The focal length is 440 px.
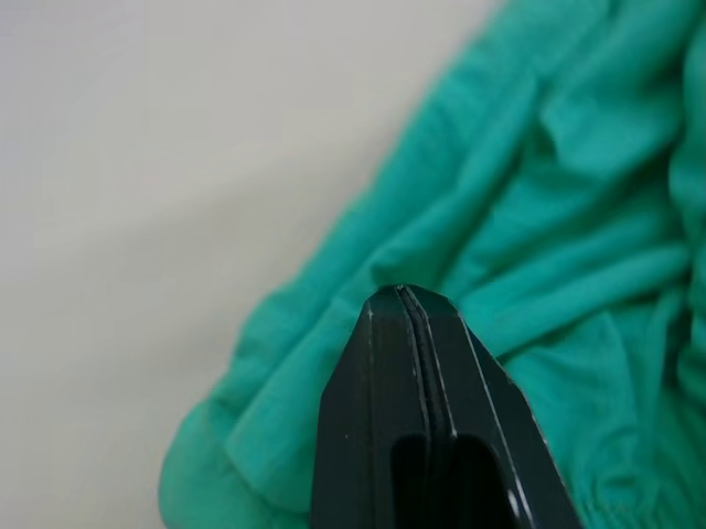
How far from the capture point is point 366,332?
7.3 centimetres

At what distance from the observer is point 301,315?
0.096 meters

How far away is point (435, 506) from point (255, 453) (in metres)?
0.038

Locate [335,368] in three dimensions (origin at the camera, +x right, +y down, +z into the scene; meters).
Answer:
(-0.002, 0.017, 0.071)

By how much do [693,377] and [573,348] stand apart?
24 millimetres

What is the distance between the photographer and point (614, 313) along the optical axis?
0.093 metres

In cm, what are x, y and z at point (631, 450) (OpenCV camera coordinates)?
(5.6, 3.7, 8.5)

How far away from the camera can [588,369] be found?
0.089 m

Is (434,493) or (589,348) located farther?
(589,348)

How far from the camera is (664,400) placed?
0.293 ft

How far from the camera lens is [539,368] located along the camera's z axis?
0.092m

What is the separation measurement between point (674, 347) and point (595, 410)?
2.3 cm

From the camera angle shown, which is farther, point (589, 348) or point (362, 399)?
point (589, 348)

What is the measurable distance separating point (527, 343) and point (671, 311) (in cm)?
3.2

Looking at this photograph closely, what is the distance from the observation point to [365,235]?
9.7cm

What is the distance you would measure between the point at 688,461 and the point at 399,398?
0.222 ft

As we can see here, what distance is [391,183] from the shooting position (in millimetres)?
98

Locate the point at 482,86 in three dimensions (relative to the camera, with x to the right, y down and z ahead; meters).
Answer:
(0.029, -0.039, 0.096)

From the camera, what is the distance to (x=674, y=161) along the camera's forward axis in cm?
9.0

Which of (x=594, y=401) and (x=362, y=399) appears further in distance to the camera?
(x=594, y=401)
